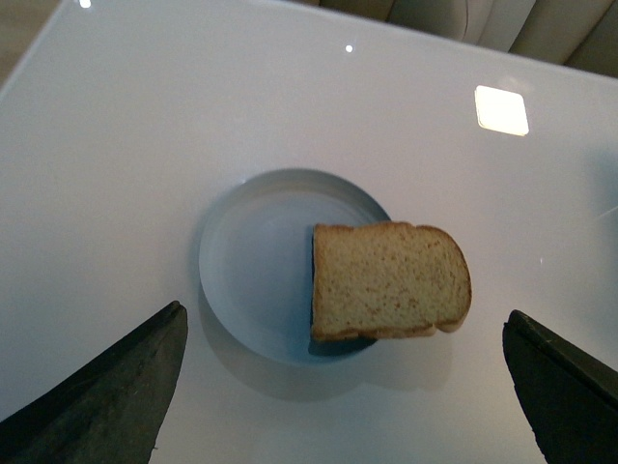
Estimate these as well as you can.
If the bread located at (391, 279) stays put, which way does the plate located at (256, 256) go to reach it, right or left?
Right
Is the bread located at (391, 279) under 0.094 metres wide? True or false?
False
